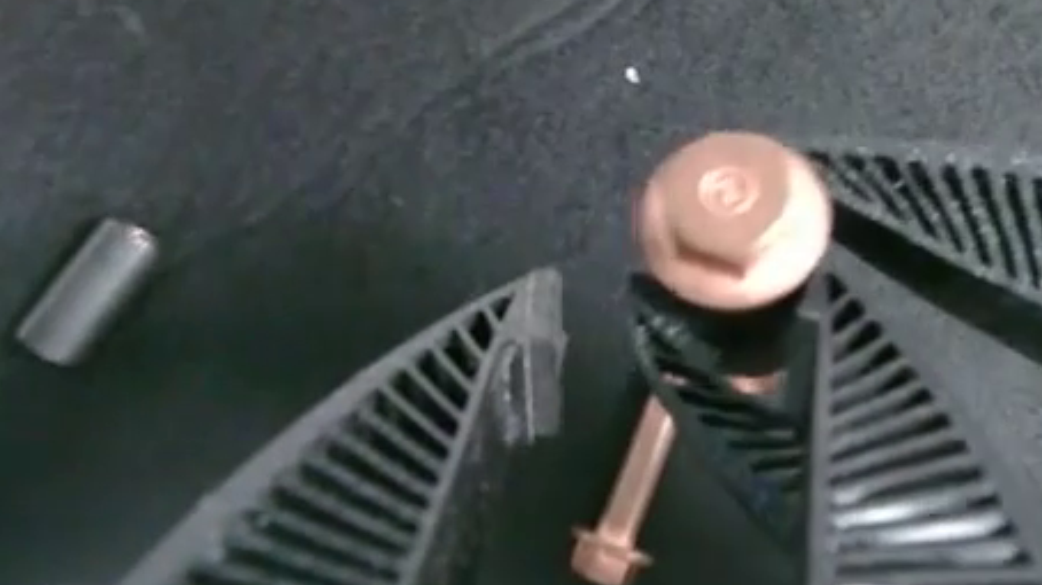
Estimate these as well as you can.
Judging by the image, how wide do you think the small grey sleeve is, in mm?
17 millimetres
Estimate the actual length of the small grey sleeve. I need it in mm.
41 millimetres
